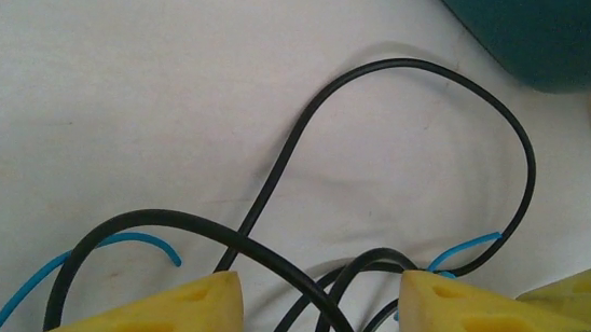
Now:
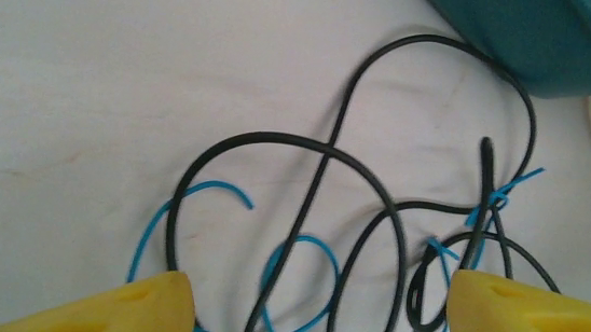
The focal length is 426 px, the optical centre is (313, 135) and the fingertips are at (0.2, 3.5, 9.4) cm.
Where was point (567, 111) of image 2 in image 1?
[569, 108]
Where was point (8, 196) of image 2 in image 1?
out of view
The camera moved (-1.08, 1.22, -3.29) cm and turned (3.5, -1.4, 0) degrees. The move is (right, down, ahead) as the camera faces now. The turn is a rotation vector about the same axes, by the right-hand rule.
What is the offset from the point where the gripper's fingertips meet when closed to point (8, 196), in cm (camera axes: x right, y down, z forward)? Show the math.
In image 1: out of view, so can't triangulate
Depth by eye ~ 11.1 cm
Right of the camera ~ -8.1 cm
Down from the camera ~ 1.6 cm
Offset = (right, down, depth) - fingertips = (-8.1, 1.6, 11.1) - (0.2, 3.5, 9.4) = (-8.3, -1.9, 1.7) cm
Would closing now pinch that exact spot? no
